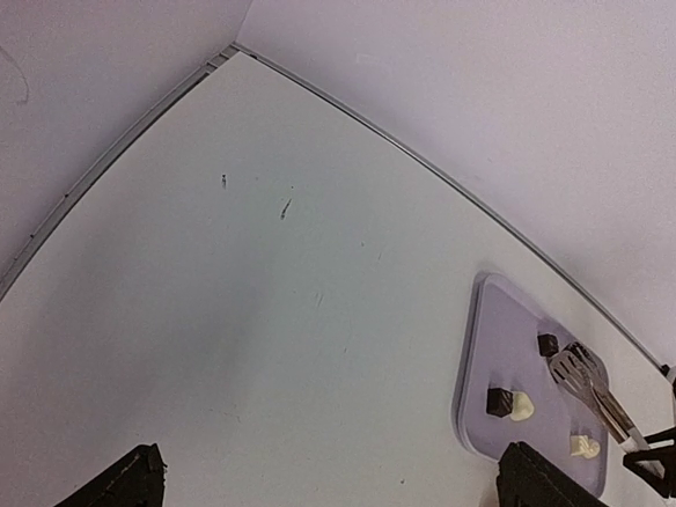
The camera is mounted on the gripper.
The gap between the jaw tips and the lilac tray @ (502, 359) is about 371 mm.
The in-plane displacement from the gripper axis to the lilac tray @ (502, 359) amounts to 192 mm right and 176 mm down.
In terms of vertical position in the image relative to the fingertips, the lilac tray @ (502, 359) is further up.
